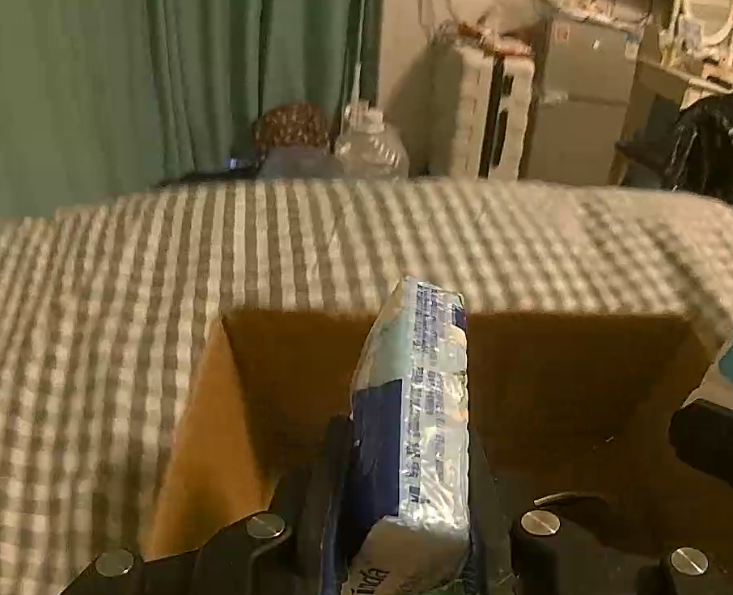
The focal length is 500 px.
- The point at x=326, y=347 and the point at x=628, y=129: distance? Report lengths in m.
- 1.99 m
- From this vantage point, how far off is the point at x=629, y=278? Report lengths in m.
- 0.37 m
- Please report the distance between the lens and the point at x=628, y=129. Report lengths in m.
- 1.74 m
